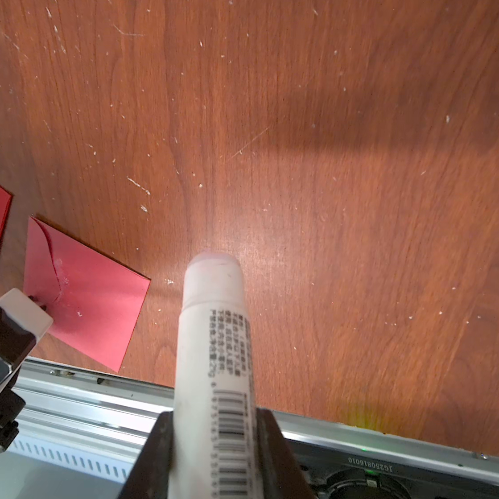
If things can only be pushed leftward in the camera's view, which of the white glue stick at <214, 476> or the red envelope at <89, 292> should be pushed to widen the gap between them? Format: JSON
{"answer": "the red envelope"}

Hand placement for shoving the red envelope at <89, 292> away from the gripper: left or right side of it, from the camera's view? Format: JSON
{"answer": "right"}

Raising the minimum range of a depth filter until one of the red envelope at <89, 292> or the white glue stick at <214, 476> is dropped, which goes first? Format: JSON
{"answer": "the white glue stick"}

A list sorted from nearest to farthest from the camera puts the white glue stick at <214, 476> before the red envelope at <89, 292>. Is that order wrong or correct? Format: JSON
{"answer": "correct"}

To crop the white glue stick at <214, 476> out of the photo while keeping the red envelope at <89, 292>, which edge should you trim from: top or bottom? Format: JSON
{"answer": "bottom"}

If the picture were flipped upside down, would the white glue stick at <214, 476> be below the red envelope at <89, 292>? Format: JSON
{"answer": "no"}

